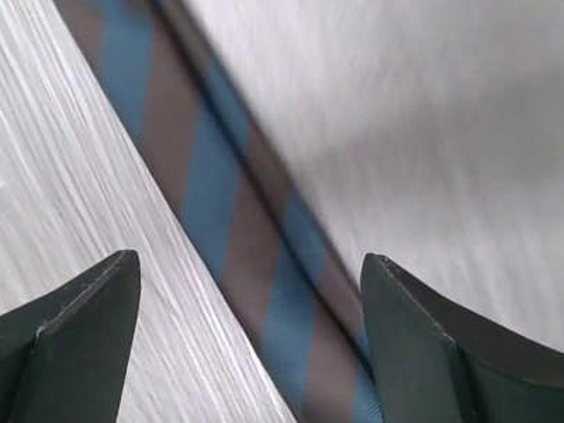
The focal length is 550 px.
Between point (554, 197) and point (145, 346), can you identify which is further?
point (145, 346)

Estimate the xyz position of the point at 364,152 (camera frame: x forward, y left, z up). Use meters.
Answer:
(0.210, -0.031, 0.022)

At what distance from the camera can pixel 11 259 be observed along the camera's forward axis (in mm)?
251

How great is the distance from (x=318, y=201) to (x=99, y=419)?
12.7 cm

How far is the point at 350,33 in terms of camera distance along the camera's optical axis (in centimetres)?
19.7

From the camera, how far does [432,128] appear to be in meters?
0.203

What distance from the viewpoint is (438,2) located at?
7.47 inches

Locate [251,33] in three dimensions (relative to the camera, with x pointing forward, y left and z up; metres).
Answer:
(0.203, 0.012, 0.066)

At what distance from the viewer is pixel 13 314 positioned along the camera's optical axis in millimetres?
97

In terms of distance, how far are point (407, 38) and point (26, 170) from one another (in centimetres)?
16.7

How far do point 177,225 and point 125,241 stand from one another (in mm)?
26

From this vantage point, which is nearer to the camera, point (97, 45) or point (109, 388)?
point (109, 388)

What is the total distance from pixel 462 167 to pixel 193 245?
4.38 inches

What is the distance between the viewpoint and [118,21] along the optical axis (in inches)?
8.10

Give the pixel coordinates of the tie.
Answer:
[214,201]

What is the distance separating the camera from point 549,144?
0.199 metres

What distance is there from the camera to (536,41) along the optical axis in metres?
0.189
